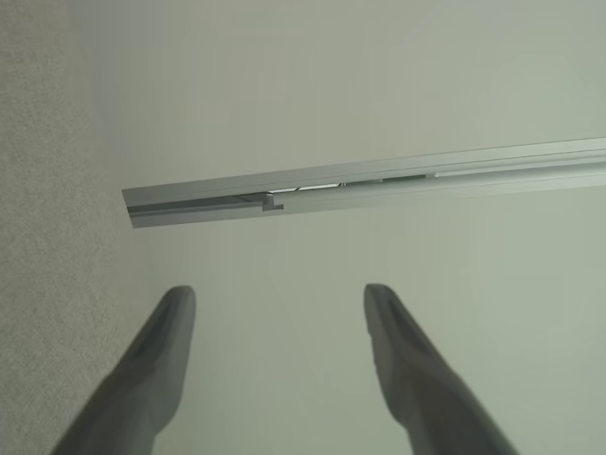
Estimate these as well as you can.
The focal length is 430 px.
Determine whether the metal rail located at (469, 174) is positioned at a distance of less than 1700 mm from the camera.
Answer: Yep.
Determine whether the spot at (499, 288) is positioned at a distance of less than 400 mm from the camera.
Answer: Nope.
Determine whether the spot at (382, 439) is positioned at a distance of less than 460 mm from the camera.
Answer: Nope.
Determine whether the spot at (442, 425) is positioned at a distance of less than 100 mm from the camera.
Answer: Yep.
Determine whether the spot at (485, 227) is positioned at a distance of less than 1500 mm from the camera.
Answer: Yep.
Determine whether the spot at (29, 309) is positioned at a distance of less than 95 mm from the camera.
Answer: Nope.
